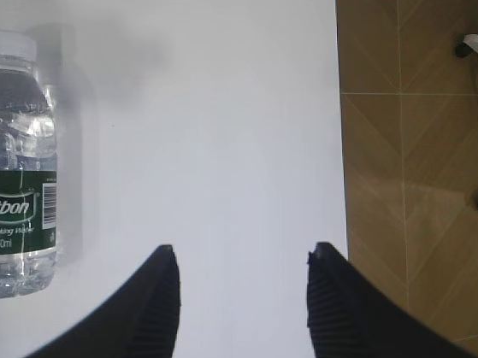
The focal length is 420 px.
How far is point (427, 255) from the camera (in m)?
1.350
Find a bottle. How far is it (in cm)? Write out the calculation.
Pixel: (14, 137)
Edge pixels: (13, 32), (13, 296)
Apparent size = 296 - 32 = 264 px
Real size ≈ 17.7 cm
Distance = focal length * real size / apparent size = 420 * 17.7 / 264 = 28.2 cm
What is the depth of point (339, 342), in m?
0.089
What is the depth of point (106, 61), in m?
0.348
